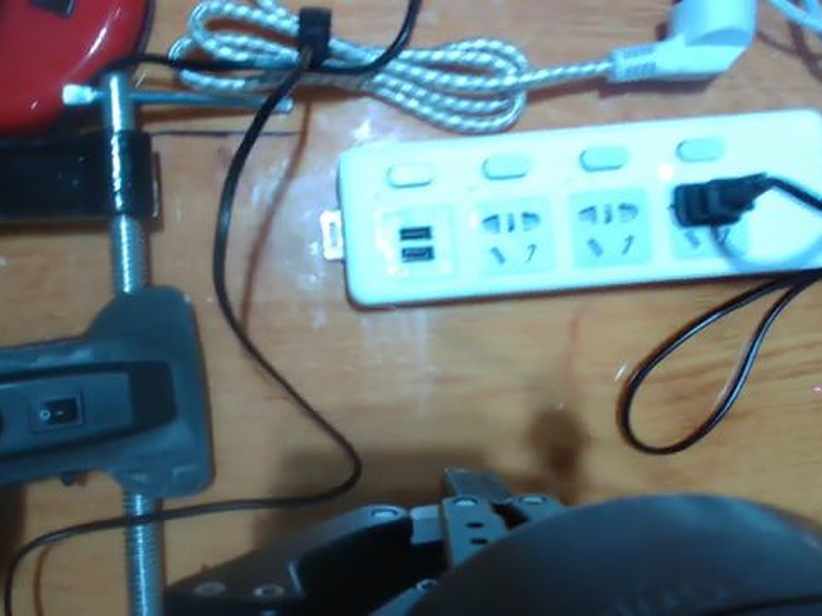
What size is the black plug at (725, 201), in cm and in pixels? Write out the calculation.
Real size ≈ 3.3 cm
Edges: (673, 207), (755, 198)
Size in pixels = √((755 - 673)² + (207 - 198)²) = 82 px
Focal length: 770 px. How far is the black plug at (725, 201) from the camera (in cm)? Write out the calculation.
Depth = focal length · real size / size in pixels = 770 · 3.3 / 82 = 31.0 cm
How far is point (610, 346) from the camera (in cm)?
36.7
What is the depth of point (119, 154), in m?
0.339
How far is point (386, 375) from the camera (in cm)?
36.7
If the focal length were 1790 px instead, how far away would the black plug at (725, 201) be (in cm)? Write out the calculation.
Depth = focal length · real size / size in pixels = 1790 · 3.3 / 82 = 72.0 cm
